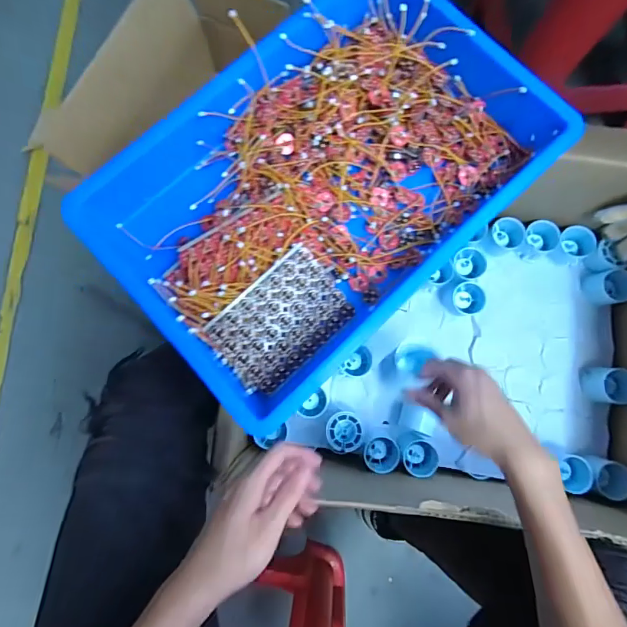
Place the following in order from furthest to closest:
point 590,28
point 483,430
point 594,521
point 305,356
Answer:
1. point 590,28
2. point 594,521
3. point 305,356
4. point 483,430

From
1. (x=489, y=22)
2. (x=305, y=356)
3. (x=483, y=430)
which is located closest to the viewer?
(x=483, y=430)

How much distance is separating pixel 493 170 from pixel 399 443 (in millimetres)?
401

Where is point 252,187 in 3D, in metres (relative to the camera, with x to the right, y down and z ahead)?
(-0.068, -0.140, 0.474)

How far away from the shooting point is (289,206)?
1.517 ft

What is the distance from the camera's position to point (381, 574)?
2.754ft

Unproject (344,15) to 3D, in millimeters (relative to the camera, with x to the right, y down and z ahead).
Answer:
(35, -340, 483)

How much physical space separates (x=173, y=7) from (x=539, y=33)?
62.8 centimetres

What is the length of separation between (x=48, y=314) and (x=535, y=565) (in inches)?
39.67

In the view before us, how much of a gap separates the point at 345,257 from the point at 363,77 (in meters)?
0.197

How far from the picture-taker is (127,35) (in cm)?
72.1

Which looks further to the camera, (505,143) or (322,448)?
(322,448)

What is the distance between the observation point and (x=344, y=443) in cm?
63.0

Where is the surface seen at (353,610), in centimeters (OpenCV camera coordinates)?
(7.3, 55.0, 82.8)

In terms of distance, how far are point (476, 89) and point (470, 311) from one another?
33.6 cm

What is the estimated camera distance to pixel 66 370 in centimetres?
100.6

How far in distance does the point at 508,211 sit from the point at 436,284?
0.527 feet

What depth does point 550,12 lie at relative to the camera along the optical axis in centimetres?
68.3

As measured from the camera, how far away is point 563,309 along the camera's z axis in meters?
0.691

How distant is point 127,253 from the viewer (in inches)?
16.65

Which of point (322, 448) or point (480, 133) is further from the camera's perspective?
point (322, 448)

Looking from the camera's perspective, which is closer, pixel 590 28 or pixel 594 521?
pixel 594 521

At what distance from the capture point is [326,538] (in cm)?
86.5
